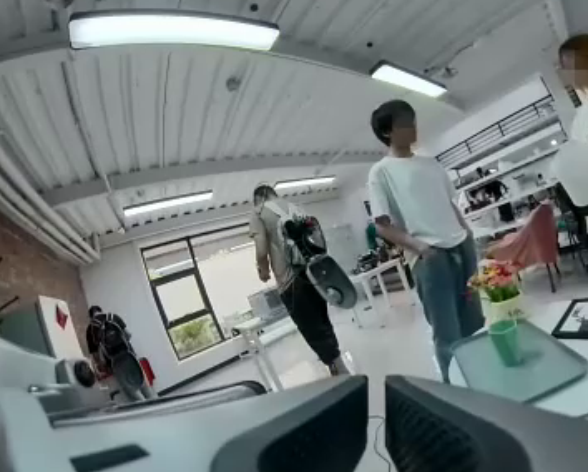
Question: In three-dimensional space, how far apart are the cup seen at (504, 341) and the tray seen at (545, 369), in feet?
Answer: 0.3 feet

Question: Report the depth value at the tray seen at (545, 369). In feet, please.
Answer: 0.9 feet

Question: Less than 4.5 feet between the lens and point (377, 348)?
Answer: No

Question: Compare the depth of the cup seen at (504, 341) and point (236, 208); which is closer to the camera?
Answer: The cup seen at (504, 341)

